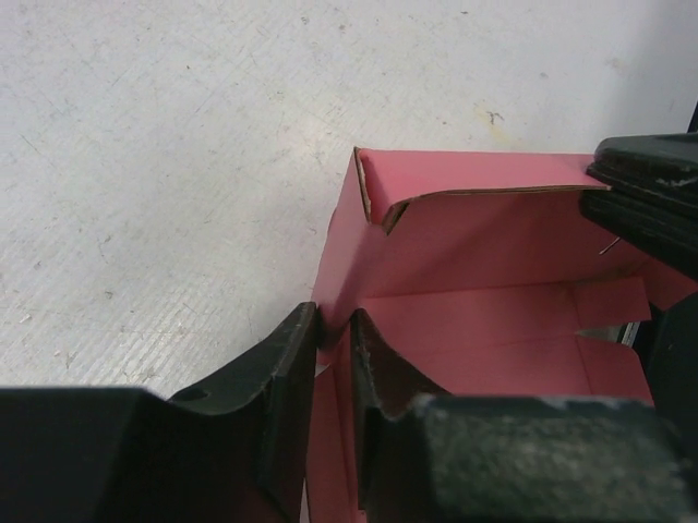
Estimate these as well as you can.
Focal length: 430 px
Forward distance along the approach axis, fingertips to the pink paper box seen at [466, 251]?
1.7 cm
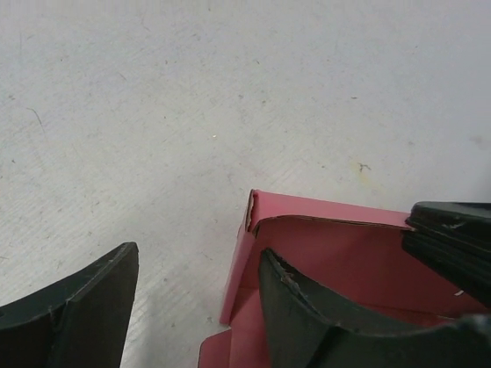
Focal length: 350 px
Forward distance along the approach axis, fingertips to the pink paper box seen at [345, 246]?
0.5 cm
